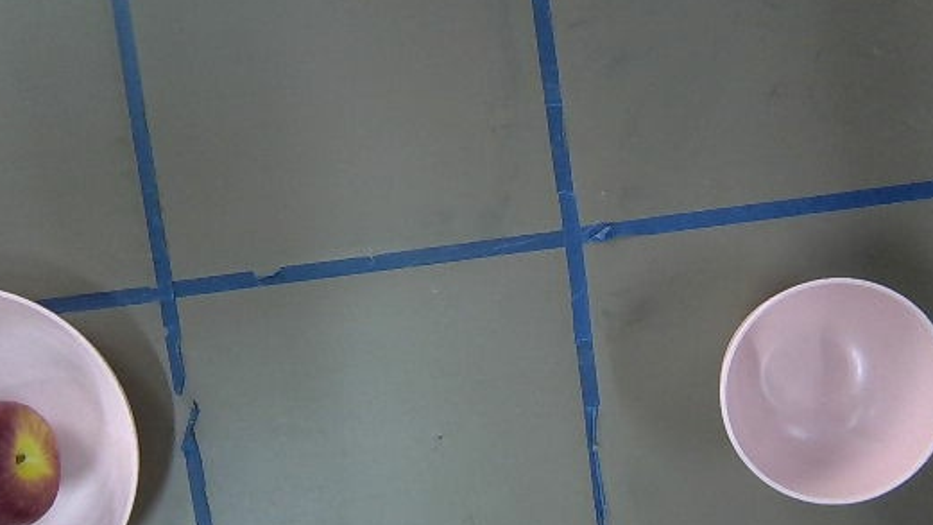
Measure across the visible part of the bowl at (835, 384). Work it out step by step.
Actual size ≈ 11.9 cm
Edge pixels: (836, 278), (836, 504)
Size in the image = 504 − 278 = 226 px
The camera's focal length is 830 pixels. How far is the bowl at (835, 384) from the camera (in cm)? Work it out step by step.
Distance = focal length × actual size ÷ size in the image = 830 × 11.9 ÷ 226 = 43.7 cm
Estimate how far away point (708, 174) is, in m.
0.47
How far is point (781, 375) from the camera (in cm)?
48.1
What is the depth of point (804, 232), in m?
0.48
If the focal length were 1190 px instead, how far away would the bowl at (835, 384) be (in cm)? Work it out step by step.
Distance = focal length × actual size ÷ size in the image = 1190 × 11.9 ÷ 226 = 62.7 cm
